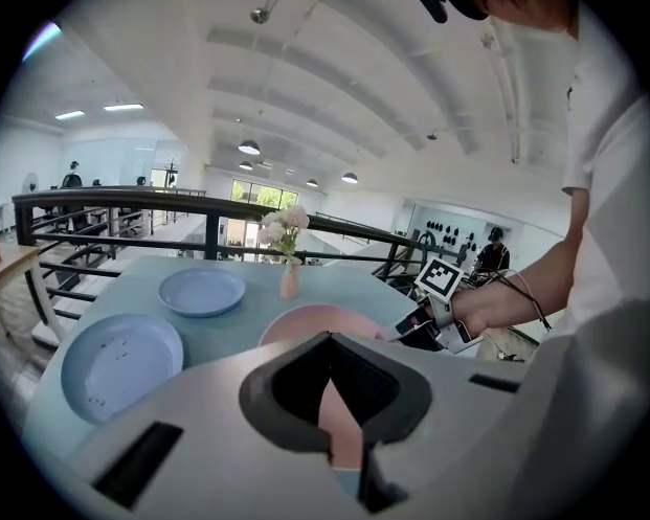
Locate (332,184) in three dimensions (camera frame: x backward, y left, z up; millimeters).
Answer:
(-6354, -312, 3228)

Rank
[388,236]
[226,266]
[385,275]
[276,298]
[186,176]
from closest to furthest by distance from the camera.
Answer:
1. [276,298]
2. [226,266]
3. [388,236]
4. [385,275]
5. [186,176]

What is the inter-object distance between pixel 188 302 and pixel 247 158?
279.29 inches

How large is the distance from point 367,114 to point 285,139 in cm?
304.3

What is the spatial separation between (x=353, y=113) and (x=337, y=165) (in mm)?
2901

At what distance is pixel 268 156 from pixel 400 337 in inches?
281.91

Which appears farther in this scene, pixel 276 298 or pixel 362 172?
pixel 362 172

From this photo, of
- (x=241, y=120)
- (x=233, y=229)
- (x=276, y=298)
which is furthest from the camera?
(x=233, y=229)

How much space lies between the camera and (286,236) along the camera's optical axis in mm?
408

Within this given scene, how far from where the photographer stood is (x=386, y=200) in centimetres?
497.6

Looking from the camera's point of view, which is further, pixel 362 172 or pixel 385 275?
pixel 362 172

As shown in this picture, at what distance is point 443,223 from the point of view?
15.644ft

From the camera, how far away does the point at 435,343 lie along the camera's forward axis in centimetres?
22.9

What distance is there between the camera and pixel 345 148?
15.590ft

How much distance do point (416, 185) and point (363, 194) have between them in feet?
6.576

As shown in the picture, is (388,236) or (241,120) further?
(241,120)

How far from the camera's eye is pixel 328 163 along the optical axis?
5.882 m

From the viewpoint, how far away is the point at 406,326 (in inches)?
9.62

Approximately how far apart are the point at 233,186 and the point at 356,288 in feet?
23.571

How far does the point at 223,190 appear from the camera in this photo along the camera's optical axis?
5629 millimetres

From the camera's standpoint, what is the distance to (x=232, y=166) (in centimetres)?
538.8

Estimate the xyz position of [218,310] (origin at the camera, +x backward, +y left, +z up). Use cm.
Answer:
(-33.5, 26.0, -12.4)

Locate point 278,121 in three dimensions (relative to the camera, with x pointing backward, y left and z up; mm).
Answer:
(-3725, 1391, 4149)
